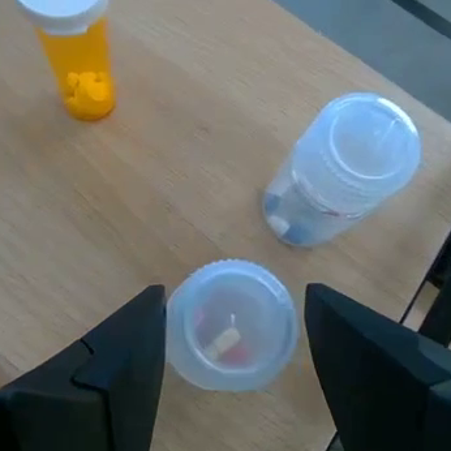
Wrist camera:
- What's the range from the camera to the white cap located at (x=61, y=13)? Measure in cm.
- ~11.6 cm
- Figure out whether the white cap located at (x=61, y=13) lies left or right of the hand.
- Left
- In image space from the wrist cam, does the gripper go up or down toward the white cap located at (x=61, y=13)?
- Up
